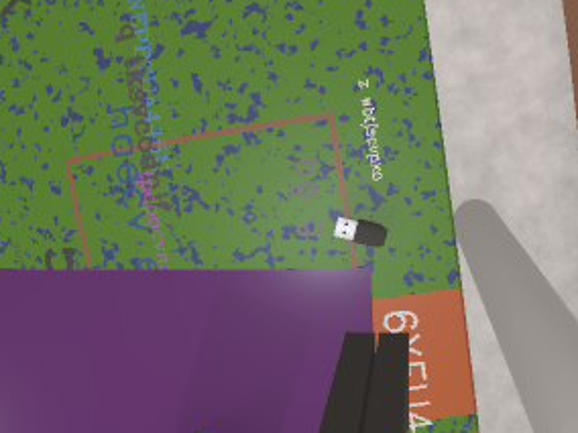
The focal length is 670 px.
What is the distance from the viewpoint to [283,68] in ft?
1.251

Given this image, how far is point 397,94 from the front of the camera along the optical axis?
14.73 inches

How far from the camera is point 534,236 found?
1250 mm

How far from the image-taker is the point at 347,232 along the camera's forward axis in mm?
388

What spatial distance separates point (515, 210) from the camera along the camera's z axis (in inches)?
49.00

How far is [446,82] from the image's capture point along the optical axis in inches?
47.82

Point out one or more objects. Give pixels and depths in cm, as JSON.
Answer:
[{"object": "USB stick", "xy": [361, 230], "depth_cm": 38.4}]

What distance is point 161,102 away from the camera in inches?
15.61
